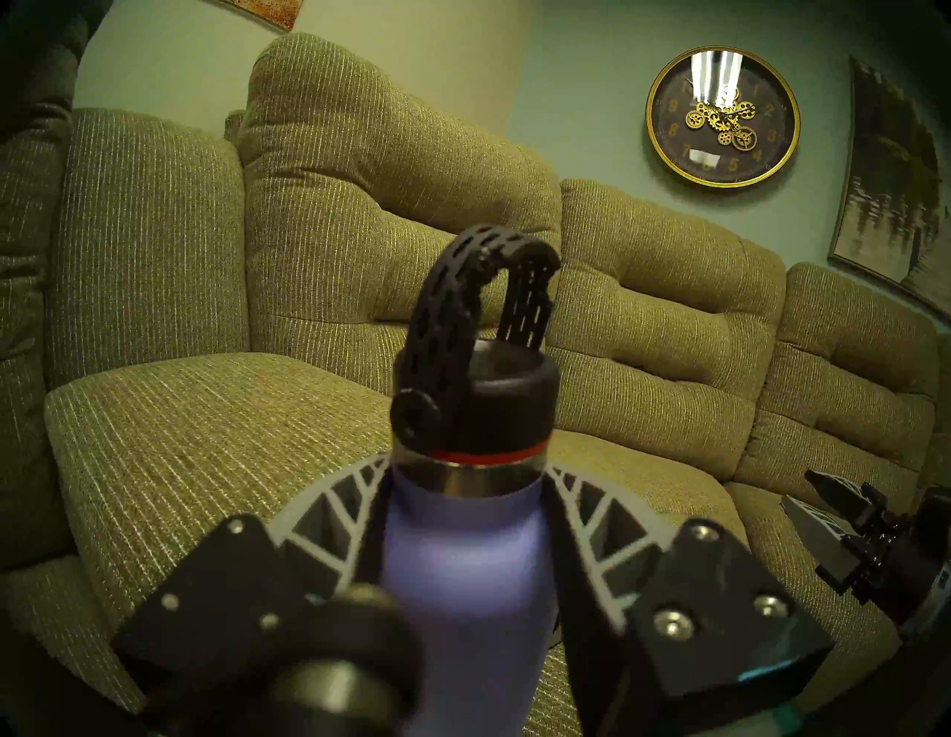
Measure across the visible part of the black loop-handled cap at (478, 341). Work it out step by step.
True span ≈ 6.0 cm
Opposite edges: (469, 454), (489, 225)
Apparent span = √((489 - 469)² + (454 - 225)²) = 230 px
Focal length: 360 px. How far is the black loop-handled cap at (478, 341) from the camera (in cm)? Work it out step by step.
Distance = focal length · true span / apparent span = 360 · 6.0 / 230 = 9.4 cm
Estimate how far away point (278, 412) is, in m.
0.30
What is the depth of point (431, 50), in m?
1.07
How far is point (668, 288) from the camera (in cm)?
94.0
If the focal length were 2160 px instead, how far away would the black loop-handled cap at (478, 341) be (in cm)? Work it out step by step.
Distance = focal length · true span / apparent span = 2160 · 6.0 / 230 = 56.3 cm
